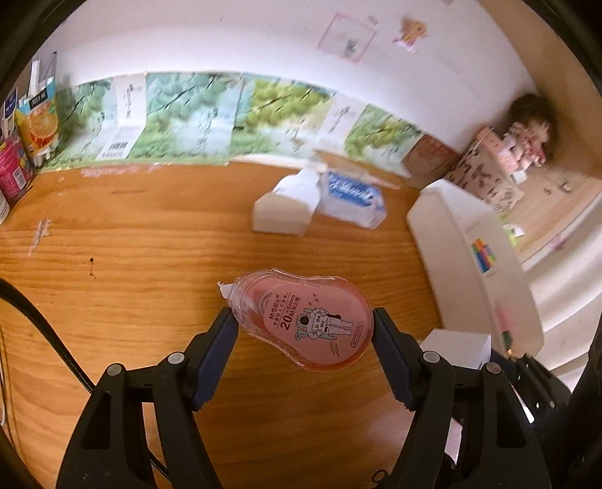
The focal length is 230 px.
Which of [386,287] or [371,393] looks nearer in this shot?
[371,393]

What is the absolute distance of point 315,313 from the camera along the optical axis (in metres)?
0.100

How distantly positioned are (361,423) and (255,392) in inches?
4.16

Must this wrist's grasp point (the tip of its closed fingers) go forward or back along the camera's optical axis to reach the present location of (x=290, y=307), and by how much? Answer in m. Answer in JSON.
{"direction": "back", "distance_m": 0.030}

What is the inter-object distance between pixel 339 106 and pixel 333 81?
5.2 centimetres

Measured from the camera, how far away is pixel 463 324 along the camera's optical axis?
0.730 feet

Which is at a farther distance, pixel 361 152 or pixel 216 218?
pixel 361 152

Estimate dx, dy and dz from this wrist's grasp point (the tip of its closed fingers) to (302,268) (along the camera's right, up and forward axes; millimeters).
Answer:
(1, 17, 108)

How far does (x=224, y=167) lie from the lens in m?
0.280

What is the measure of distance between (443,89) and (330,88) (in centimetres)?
23.1

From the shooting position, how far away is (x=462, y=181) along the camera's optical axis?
45.4 centimetres

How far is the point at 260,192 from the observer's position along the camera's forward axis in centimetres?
27.8

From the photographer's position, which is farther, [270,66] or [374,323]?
[270,66]

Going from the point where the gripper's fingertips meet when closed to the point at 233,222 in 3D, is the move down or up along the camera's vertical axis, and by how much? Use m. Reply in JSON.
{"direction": "up", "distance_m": 0.067}

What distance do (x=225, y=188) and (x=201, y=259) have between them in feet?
0.333

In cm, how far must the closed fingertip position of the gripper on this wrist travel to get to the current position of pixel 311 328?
3.3

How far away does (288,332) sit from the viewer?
0.321 ft

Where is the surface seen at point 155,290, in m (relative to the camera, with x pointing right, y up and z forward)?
(-0.130, -0.034, 0.174)

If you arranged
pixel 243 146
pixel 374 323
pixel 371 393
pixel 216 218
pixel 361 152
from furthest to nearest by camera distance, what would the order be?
pixel 361 152, pixel 243 146, pixel 216 218, pixel 371 393, pixel 374 323

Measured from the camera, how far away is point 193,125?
308mm

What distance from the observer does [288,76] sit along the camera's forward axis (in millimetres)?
275

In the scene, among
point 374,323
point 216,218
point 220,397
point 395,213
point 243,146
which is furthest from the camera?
point 395,213

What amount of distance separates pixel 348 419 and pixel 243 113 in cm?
43.1

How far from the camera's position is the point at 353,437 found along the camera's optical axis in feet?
0.519

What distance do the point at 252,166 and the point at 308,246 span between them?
0.142m

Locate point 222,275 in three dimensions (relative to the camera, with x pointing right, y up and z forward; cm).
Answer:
(-7.3, -2.2, 20.6)

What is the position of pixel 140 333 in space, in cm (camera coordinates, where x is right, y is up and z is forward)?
(-13.4, -6.8, 15.0)
